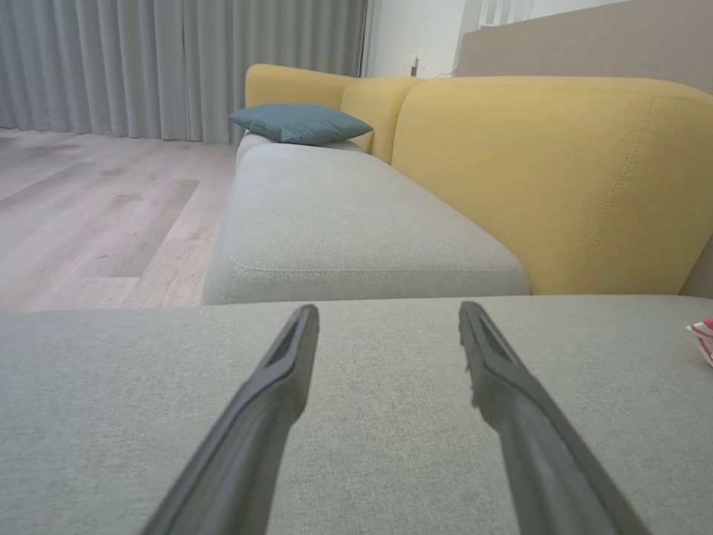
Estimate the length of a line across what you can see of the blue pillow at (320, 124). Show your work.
Real size ≈ 58.2 cm
Edges: (238, 124), (367, 124)
Apparent size = 367 - 238 = 129 px
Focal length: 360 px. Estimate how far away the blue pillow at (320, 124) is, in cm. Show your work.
Depth = focal length × real size / apparent size = 360 × 58.2 / 129 = 162.4 cm
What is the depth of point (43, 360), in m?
0.262
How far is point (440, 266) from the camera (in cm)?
60.9
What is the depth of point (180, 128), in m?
3.115
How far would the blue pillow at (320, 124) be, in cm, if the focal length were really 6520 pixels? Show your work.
Depth = focal length × real size / apparent size = 6520 × 58.2 / 129 = 2941.6 cm
